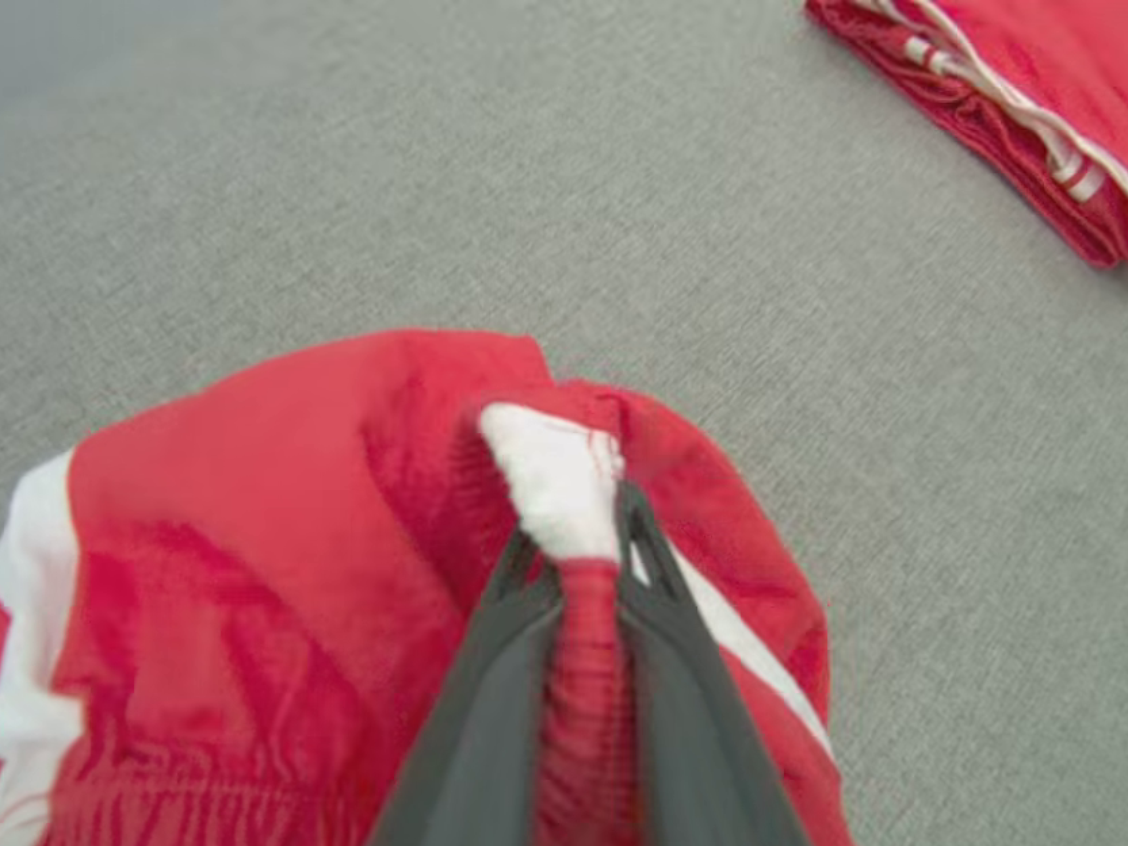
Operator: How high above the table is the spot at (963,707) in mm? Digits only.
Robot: 0
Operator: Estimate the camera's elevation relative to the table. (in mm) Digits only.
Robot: 173
